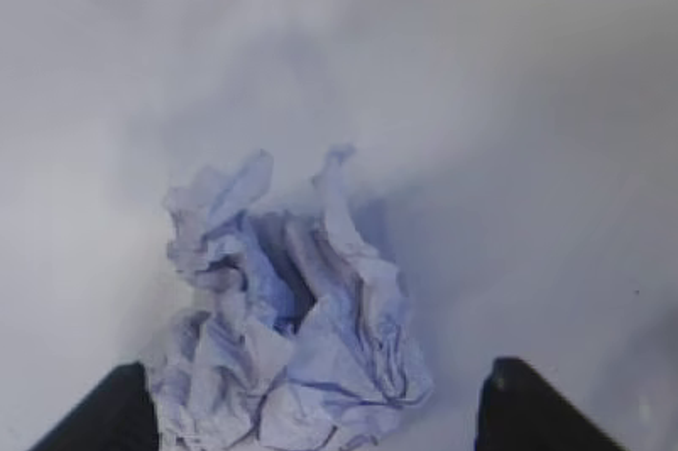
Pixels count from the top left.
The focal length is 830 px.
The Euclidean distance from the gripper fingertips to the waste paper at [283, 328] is 1.7 inches.
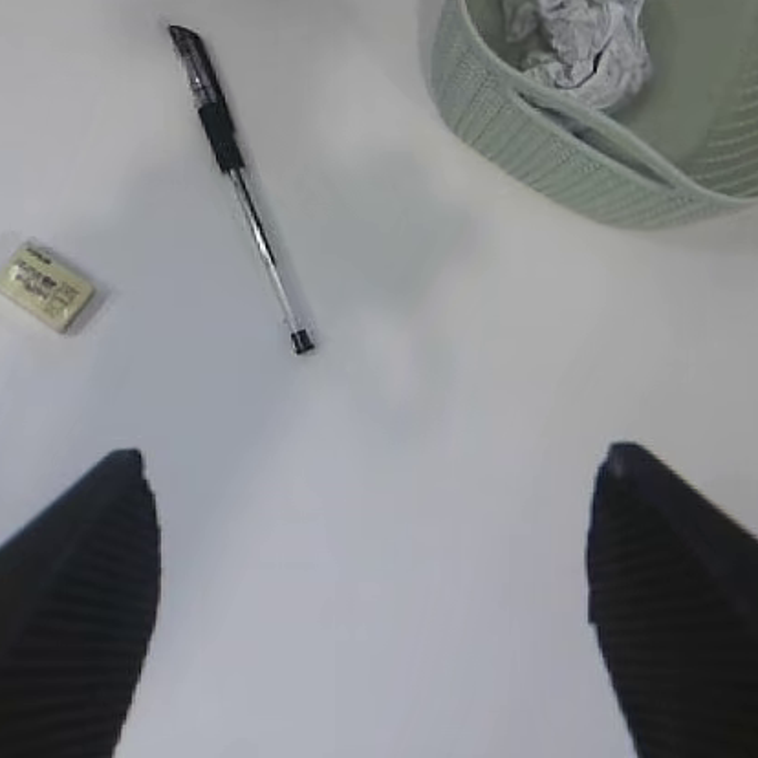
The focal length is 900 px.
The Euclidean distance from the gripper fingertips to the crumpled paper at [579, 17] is 12.2 inches.
